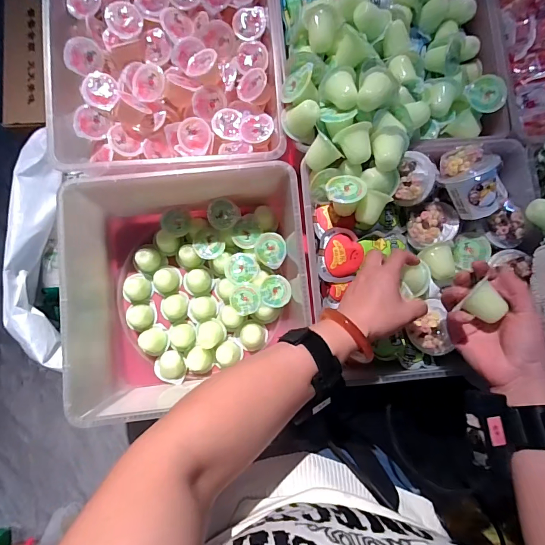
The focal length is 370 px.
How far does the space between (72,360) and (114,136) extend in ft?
1.005

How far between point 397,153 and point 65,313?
439mm

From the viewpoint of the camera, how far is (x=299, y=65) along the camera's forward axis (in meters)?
0.459

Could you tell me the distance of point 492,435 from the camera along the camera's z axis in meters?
0.324

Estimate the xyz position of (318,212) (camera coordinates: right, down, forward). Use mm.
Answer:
(60, -79, 479)

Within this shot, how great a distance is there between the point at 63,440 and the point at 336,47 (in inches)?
53.82

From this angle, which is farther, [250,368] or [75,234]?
[75,234]

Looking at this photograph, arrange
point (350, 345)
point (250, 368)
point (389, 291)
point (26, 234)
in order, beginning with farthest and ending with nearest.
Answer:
point (26, 234) > point (389, 291) > point (350, 345) > point (250, 368)

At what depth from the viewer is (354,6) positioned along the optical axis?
0.485 m

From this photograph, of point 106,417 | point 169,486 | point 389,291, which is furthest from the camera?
point 106,417

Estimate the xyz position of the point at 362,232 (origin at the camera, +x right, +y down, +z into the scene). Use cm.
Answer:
(11.9, -5.3, 48.8)

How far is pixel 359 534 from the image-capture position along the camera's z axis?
24.6 centimetres

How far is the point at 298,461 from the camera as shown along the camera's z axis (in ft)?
1.292

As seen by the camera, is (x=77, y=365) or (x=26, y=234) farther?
(x=26, y=234)

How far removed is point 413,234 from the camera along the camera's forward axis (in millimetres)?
493

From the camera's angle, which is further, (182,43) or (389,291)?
(182,43)

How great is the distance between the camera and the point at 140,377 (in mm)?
572

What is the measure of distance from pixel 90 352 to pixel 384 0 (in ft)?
2.087

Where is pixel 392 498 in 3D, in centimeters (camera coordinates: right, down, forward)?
(12.4, 23.3, 38.0)

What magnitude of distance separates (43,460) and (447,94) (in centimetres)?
149.8

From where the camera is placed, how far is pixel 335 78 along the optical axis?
0.451m

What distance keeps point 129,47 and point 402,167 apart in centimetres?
42.3

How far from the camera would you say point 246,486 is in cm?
37.2
